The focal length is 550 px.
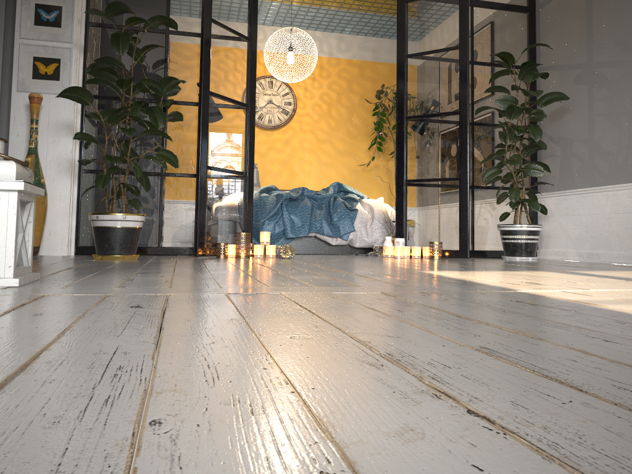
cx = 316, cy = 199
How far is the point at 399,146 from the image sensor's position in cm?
479

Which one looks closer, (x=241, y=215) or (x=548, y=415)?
(x=548, y=415)

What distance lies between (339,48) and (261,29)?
1.09m

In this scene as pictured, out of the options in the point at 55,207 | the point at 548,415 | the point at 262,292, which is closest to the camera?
the point at 548,415

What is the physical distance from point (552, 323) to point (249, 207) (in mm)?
3456

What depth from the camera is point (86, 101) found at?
342 cm

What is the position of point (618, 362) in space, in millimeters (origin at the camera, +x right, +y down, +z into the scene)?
(425, 229, 767)

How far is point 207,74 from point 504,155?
2645 mm

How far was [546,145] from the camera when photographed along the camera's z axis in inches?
178

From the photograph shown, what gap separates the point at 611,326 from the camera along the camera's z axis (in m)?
1.08

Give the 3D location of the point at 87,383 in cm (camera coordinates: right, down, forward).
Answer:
(-26, 21, 62)

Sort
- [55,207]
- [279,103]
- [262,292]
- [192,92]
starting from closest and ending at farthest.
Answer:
[262,292] → [55,207] → [192,92] → [279,103]

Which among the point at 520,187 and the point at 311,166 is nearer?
the point at 520,187

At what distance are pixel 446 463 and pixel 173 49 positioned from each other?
4393 mm

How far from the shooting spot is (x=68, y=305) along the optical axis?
4.16 ft

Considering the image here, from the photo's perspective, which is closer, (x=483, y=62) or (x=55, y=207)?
(x=55, y=207)

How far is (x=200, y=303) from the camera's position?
1324mm

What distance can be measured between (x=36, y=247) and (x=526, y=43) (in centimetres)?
453

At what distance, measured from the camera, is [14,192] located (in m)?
1.70

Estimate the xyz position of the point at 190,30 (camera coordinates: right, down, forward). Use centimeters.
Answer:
(-102, -137, 442)

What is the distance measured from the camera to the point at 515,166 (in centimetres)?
459

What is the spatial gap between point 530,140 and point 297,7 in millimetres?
3558

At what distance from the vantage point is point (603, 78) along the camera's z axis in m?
4.33
